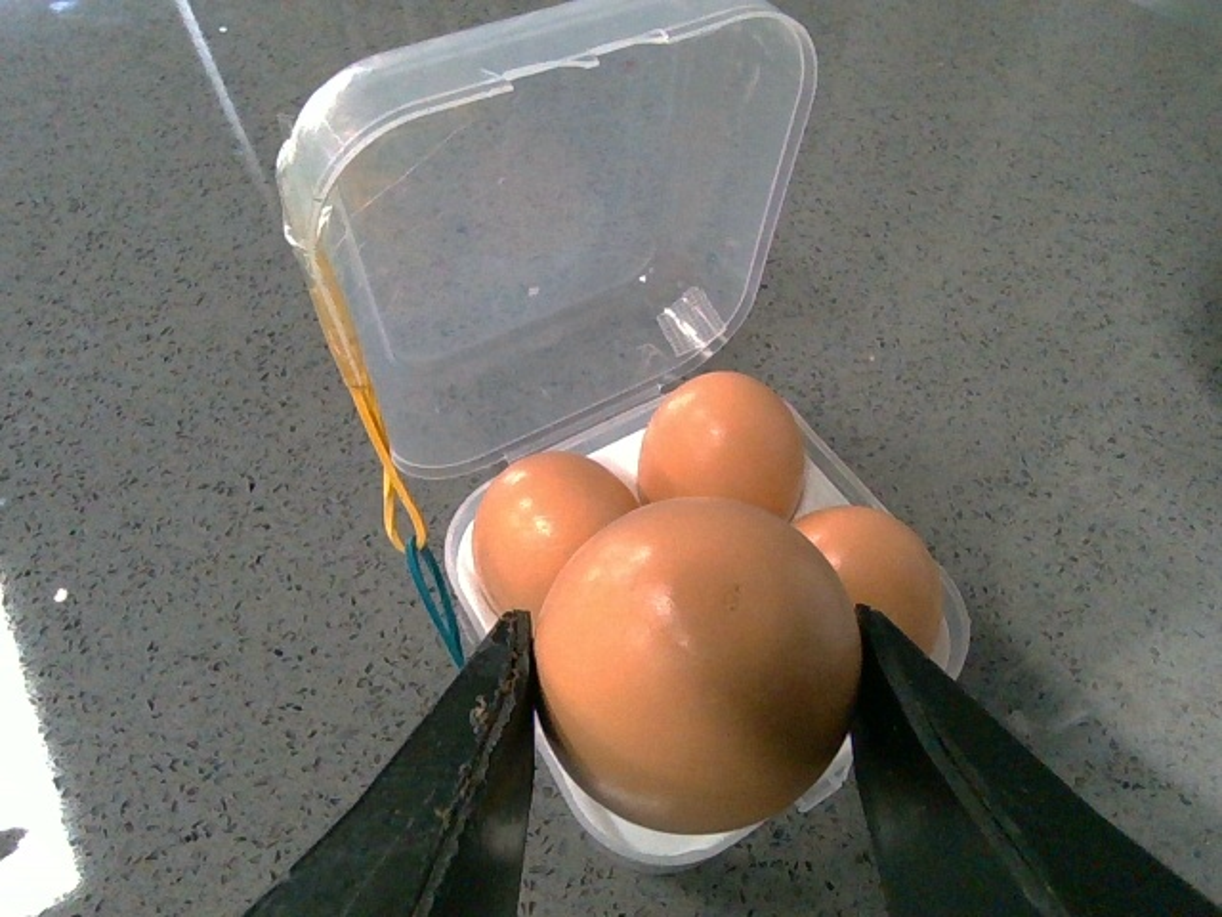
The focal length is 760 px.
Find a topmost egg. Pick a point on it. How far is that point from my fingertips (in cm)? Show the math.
Where the fingertips would meet: at (672, 638), depth ~ 10.0 cm
Topmost egg: at (722, 438), depth ~ 18.2 cm
Forward = object depth - fingertip depth = 18.2 - 10.0 = 8.2 cm
Right of the fingertips ~ 1.8 cm
Down from the fingertips ~ -3.0 cm
Straight-line distance = sqrt(forward**2 + right**2 + down**2) = sqrt(8.2**2 + 1.8**2 + (-3.0)**2) = 8.9 cm
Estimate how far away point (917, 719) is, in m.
0.077
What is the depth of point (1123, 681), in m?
0.203
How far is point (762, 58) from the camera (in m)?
0.142
